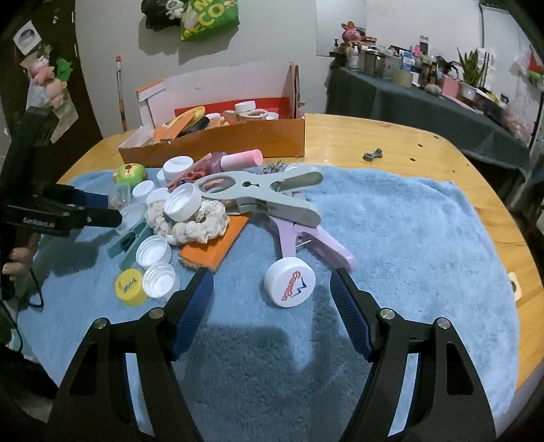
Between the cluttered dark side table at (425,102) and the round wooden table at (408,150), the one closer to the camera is the round wooden table.
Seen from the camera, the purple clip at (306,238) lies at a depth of 6.0 in.
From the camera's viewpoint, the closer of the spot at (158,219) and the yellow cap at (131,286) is the yellow cap at (131,286).
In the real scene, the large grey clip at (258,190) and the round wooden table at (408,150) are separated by 11.5 in, point to point.
